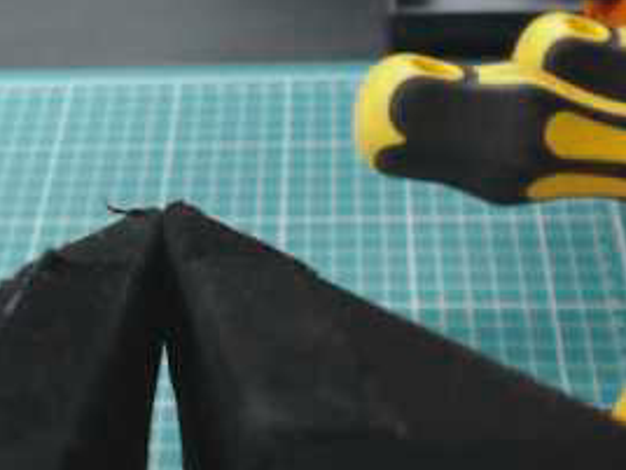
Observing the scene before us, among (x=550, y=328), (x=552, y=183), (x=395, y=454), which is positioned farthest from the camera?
(x=550, y=328)

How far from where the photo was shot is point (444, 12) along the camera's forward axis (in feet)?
2.08

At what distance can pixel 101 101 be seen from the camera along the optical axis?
62.0cm

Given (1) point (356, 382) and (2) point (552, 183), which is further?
(2) point (552, 183)

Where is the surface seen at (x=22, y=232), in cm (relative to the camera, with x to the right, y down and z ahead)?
(-10.8, -0.1, 56.1)

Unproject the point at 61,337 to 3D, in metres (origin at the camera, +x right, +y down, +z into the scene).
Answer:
(-0.017, 0.007, 0.102)

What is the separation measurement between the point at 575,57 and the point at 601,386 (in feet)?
0.59

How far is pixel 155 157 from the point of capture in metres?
0.59

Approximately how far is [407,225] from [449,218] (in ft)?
0.05

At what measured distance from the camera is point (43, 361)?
3.76 inches

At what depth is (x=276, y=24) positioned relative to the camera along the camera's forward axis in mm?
660

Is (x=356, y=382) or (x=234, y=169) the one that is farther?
(x=234, y=169)

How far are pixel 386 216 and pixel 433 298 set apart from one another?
46 millimetres

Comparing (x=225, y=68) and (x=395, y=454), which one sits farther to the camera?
(x=225, y=68)

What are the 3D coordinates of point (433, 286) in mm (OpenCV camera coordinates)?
(41, 18, 537)

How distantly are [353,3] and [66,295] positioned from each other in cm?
56.6

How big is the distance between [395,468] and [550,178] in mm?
259

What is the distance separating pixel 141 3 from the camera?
2.211 feet

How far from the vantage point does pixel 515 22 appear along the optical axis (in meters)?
0.63

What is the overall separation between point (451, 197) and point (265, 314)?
0.47 metres

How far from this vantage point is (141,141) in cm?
59.9

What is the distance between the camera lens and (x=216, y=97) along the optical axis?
2.036 ft

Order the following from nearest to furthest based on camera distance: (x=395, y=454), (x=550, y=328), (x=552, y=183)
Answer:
(x=395, y=454) → (x=552, y=183) → (x=550, y=328)
